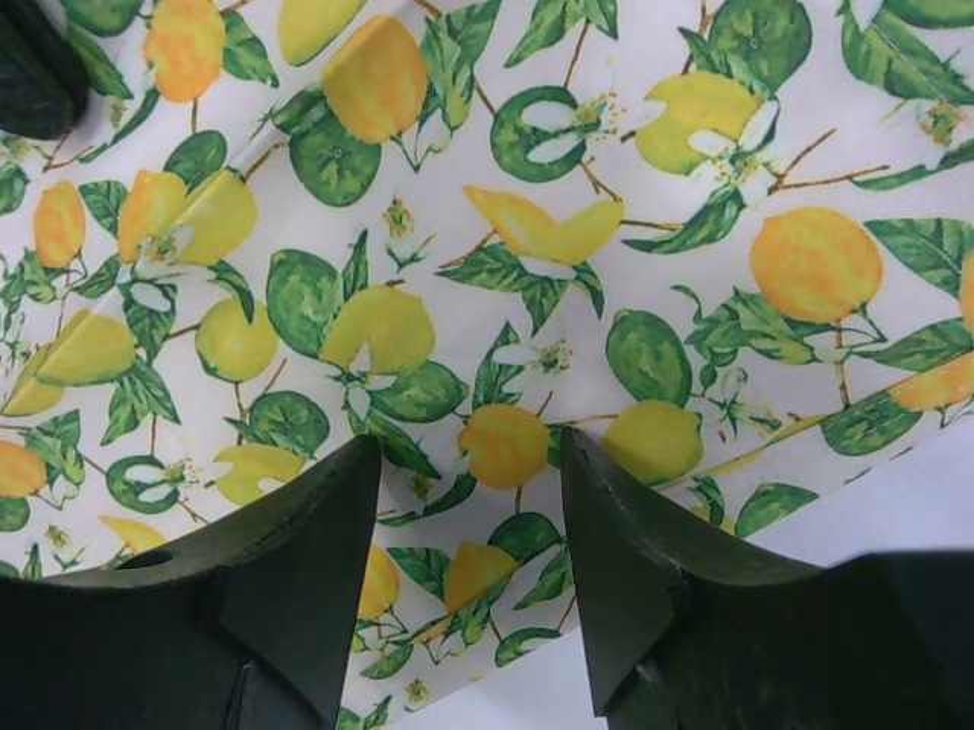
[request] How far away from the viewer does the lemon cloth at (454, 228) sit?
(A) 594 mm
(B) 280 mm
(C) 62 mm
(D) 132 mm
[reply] D
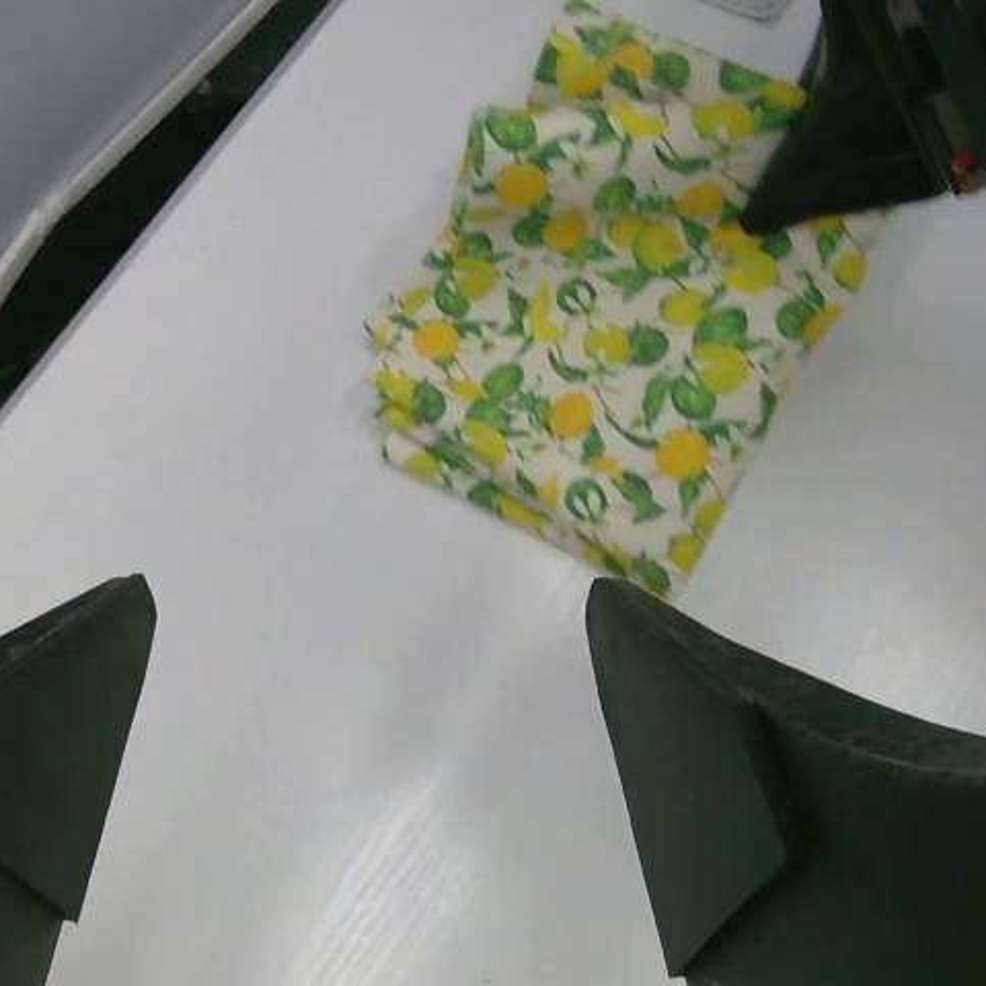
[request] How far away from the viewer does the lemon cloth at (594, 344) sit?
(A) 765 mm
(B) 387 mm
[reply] B
